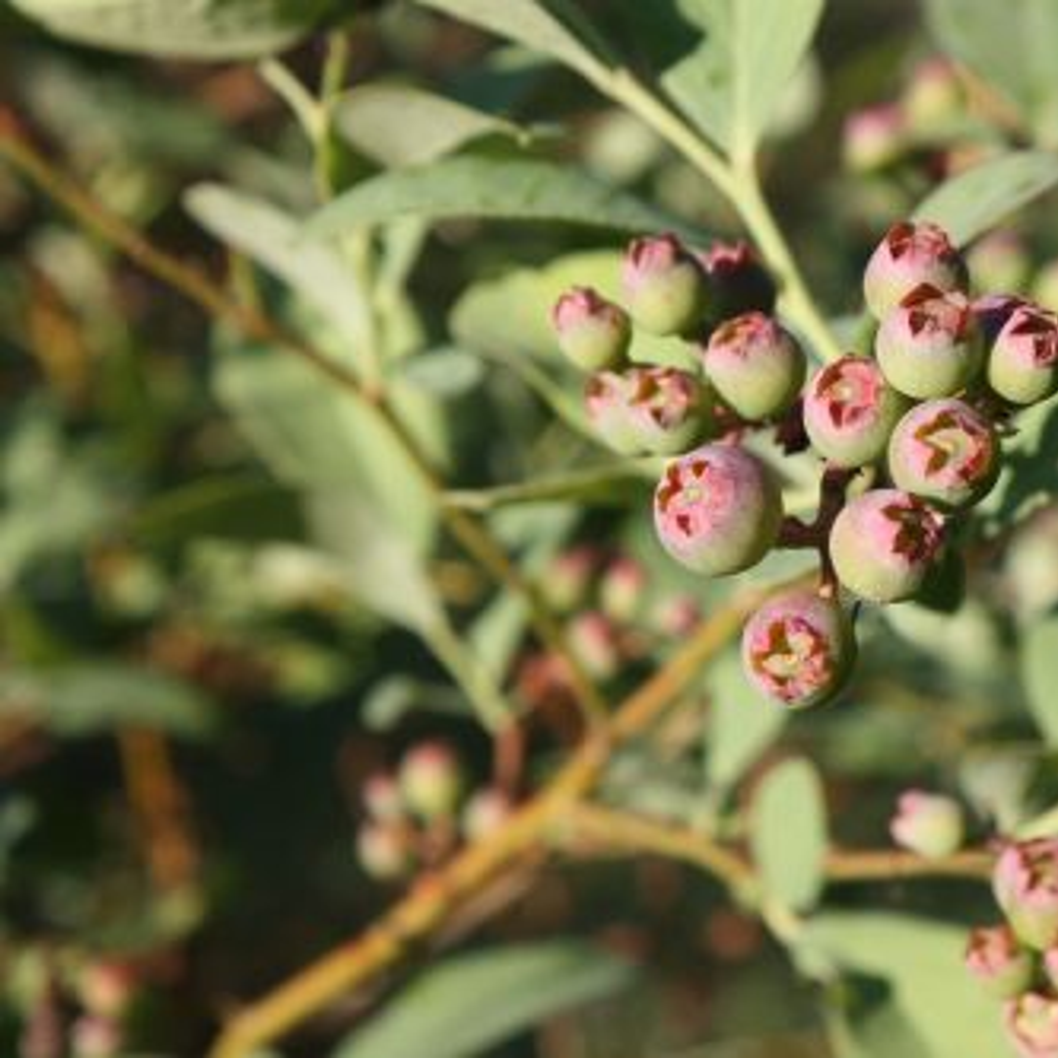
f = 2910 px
[request] depth from camera for the leaf near x=487, y=198
(Unit: inches)
[reply] 9.2
[request] Is point x=1053, y=681 farther from the camera than the unripe blueberry near x=716, y=509, or is it the other way around?
[reply] point x=1053, y=681
[request] Where along the depth axis is the berry cluster near x=840, y=414, counting from the camera in inches?
[reply] 8.5
[request] What's the distance between the unripe blueberry near x=716, y=509 and the berry cluster near x=840, y=414 in inches?
[reply] 0.5
[request] Which is at a greater distance from the camera, point x=446, y=128 or point x=732, y=487?
[reply] point x=446, y=128
[request] Depth to point x=1008, y=23, please. (Unit: inches)
[reply] 12.1
[request] Point x=1008, y=23 to the leaf near x=487, y=198, how far in inches?
[reply] 3.7
